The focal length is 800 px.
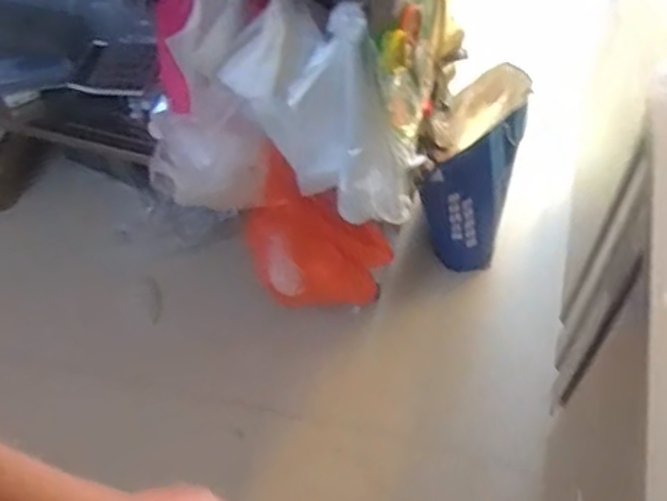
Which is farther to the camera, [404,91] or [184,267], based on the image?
[184,267]

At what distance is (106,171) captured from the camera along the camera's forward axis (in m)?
1.796

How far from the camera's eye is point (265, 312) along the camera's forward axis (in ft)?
5.641

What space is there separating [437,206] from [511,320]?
0.893ft

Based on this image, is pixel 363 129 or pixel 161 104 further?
pixel 161 104

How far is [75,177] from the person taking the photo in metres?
1.816

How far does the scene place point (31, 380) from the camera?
1.773 metres

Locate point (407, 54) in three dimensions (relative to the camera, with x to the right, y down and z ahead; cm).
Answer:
(10.6, -28.2, 112.6)

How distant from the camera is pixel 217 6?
1.092m

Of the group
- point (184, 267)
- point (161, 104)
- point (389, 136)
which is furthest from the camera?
point (184, 267)

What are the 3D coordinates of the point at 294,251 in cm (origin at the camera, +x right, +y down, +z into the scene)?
(-6.6, -0.2, 140.3)

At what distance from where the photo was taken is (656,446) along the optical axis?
74.0 centimetres

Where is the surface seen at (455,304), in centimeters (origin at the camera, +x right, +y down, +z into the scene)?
(25.3, 10.9, 166.8)

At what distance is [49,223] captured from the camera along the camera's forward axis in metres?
1.824

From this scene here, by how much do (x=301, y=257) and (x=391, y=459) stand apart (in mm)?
451

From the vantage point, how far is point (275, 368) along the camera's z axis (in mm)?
1684

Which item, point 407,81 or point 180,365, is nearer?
point 407,81

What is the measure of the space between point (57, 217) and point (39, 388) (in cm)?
36.3

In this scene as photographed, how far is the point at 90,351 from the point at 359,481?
630 millimetres

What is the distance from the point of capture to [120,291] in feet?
5.811

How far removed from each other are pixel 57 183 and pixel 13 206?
11.5cm

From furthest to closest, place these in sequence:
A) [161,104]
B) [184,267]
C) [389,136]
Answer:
[184,267]
[161,104]
[389,136]

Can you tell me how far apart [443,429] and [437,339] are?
0.178m
